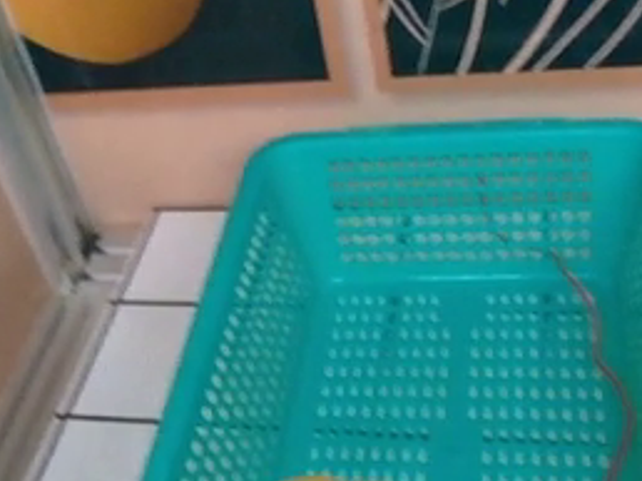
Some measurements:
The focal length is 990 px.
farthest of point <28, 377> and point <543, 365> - point <28, 377>
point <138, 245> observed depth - 749 millimeters
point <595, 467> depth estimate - 543 millimeters
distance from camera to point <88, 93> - 710 millimeters
